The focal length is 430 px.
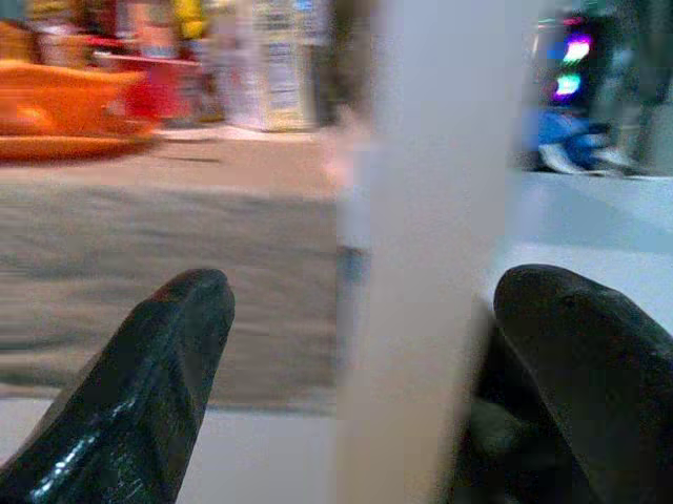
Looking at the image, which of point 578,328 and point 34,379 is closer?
point 578,328

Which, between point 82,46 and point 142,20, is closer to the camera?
point 142,20

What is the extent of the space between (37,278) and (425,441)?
337mm

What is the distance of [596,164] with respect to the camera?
41.50 inches

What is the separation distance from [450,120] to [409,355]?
182mm

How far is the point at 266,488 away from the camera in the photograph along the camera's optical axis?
16.35 inches

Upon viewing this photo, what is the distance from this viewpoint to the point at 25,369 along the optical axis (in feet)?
1.11

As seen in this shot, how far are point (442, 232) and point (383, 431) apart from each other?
0.19 metres

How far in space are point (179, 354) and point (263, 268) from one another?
23.5 centimetres

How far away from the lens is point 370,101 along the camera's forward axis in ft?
0.88

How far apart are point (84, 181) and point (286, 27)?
0.39 meters

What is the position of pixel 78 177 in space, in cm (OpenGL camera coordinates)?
(-17.3, 4.6, -28.5)

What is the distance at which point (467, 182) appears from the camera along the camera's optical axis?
28.1 centimetres

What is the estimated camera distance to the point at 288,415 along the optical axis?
377 millimetres

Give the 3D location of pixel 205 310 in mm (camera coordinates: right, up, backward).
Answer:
(-26, -12, -84)

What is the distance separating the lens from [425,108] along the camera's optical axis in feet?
0.86

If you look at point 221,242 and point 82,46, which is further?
point 82,46

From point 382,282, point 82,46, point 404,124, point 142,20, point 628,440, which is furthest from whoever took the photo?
point 82,46

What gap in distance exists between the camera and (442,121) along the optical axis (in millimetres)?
265

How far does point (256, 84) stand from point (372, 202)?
1.206ft

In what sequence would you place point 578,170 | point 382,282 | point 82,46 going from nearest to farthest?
point 382,282, point 82,46, point 578,170

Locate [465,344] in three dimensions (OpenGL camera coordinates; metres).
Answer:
(0.102, -0.078, -0.337)

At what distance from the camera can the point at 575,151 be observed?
3.435 ft
